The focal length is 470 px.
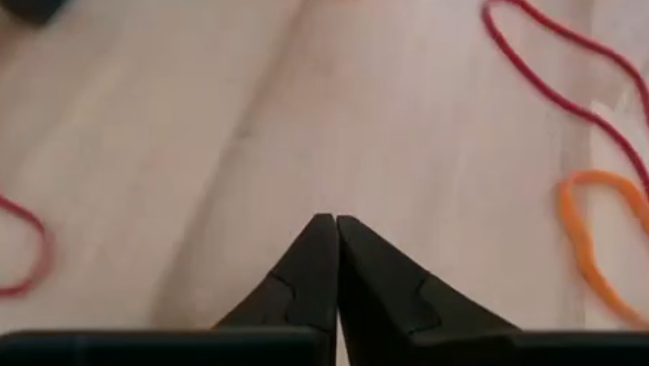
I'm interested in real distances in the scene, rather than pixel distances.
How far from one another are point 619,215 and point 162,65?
18.7 centimetres

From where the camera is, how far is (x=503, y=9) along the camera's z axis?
22.4 cm

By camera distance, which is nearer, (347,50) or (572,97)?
(347,50)

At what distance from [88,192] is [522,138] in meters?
0.163

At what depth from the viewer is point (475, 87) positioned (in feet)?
0.651

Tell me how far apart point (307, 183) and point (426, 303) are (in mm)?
92

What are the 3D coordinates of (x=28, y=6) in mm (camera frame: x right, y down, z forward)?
(-88, -52, 132)

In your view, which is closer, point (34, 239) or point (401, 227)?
point (34, 239)

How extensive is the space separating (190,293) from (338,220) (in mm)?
55

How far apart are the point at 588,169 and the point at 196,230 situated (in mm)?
163

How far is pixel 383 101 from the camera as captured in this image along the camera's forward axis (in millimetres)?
179

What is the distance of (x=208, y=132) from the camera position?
0.489 ft

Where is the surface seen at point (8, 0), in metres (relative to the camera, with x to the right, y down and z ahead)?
(-0.094, -0.054, 0.131)

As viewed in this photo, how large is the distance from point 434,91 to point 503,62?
44mm

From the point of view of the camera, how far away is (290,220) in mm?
149

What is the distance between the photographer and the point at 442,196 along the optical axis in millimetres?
172

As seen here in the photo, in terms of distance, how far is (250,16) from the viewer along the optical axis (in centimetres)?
17.1

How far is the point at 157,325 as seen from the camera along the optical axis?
125mm

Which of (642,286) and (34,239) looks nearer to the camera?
(34,239)

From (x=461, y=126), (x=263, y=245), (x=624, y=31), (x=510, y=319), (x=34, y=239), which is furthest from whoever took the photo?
(x=624, y=31)

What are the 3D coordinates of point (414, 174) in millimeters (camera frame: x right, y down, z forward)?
(32, -3, 172)

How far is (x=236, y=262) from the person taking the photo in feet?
0.453

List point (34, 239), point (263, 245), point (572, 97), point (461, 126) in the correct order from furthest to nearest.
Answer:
point (572, 97) → point (461, 126) → point (263, 245) → point (34, 239)
